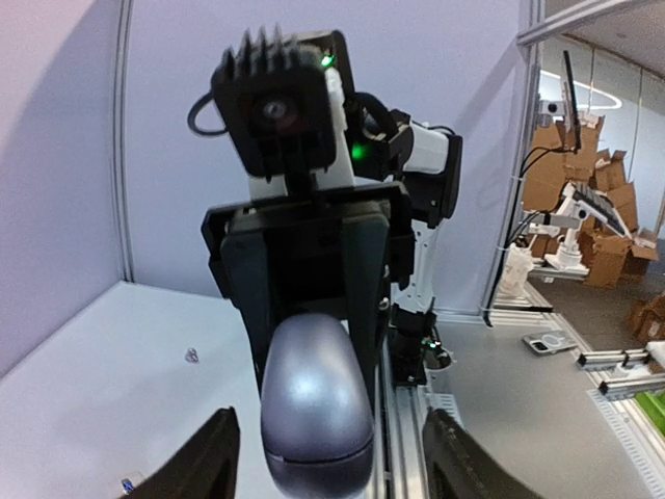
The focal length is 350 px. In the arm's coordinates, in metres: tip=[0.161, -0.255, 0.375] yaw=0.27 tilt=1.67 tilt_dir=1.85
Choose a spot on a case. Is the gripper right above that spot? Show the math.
Case: pixel (317, 406)
Where the gripper would land: (330, 427)
Error right in the picture ≈ -0.005 m
Error up in the picture ≈ -0.013 m (as if seen from straight overhead; perspective puts the point's pixel above the landing spot)
Picture right, in the arm's axes = (cos(yaw), sin(yaw)) = (cos(0.27), sin(0.27)) = (0.964, 0.267)
Picture up, in the arm's axes = (-sin(yaw), cos(yaw)) = (-0.267, 0.964)
Move = error right · picture right + error up · picture up = -0.005 · (0.964, 0.267) + (-0.013) · (-0.267, 0.964) = (-0.001, -0.014) m
Goal = tip + move = (0.161, -0.255) + (-0.001, -0.014) = (0.160, -0.269) m
Length of the move = √((-0.001)² + (-0.014)²) = 0.014 m
Lined up (within 0.02 m)? 0.014 < 0.02, so yes
